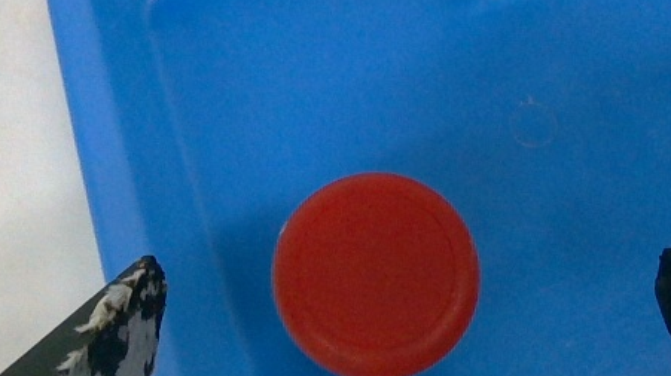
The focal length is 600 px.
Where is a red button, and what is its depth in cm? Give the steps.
Pixel: (377, 277)
Endpoints: (283, 323), (470, 230)
Span in pixels = sqrt((470 - 283)^2 + (323 - 230)^2) = 209 px
Physical span ≈ 3.9 cm
Depth = focal length * physical span / span in pixels = 600 * 3.9 / 209 = 11.2 cm
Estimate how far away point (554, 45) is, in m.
0.21
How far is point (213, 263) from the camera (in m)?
0.18
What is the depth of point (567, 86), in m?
0.21
